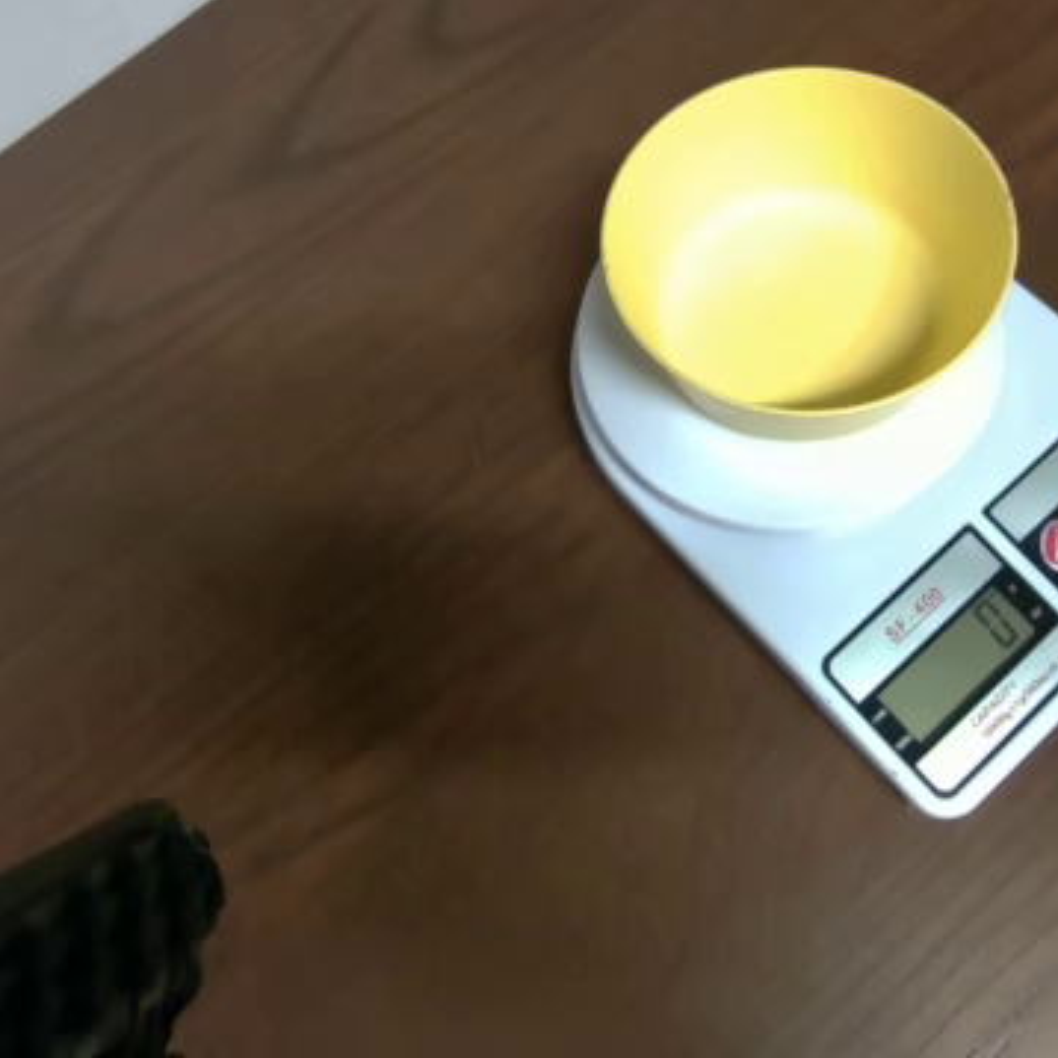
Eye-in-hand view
<question>To slide the pale-yellow bowl at (808,231) away from the centre of the photo, which side of it should you push on, right or left?</question>
<answer>left</answer>
<question>With the camera held level facing north, which way from centre lies the pale-yellow bowl at (808,231), east or west?</question>
<answer>east</answer>
